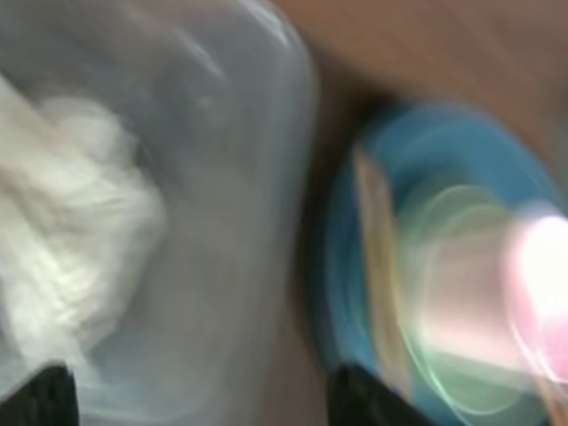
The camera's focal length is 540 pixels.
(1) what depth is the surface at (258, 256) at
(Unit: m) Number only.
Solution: 0.283
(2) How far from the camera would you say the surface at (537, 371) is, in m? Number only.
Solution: 0.263
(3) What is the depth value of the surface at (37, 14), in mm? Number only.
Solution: 216
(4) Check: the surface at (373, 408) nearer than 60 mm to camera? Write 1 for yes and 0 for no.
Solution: 0
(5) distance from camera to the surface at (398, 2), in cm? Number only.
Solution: 38.8
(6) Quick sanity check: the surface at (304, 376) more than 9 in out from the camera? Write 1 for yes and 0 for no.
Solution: 1
